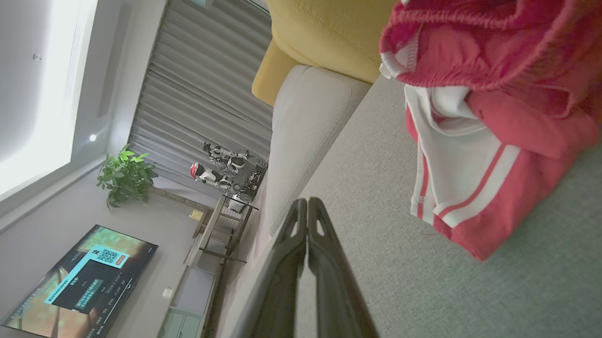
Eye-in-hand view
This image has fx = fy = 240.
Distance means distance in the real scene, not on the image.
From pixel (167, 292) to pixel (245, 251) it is 85 cm.
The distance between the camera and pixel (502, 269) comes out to 13 cm.
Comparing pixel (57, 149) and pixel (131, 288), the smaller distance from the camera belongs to pixel (131, 288).
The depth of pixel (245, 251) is 243 cm.
